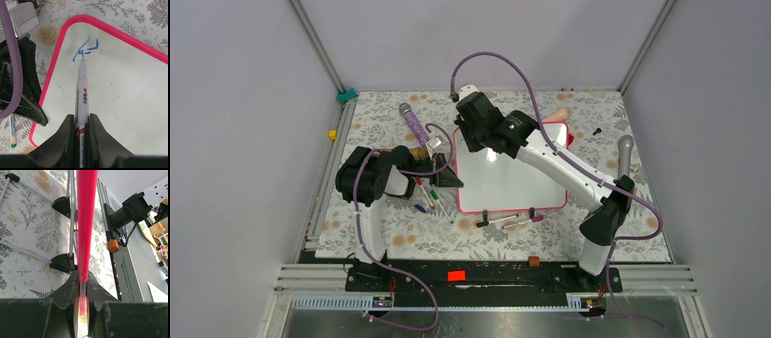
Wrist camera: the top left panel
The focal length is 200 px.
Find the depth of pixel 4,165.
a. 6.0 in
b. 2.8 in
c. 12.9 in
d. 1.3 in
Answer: d
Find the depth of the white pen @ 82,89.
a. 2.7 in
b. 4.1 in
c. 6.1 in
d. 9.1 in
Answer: c
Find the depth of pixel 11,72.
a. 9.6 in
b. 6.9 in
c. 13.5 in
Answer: a
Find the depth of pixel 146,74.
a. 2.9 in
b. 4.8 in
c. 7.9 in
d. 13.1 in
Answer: c
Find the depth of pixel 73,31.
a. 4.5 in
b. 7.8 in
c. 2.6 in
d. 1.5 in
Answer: b
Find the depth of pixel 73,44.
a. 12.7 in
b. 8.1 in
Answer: b
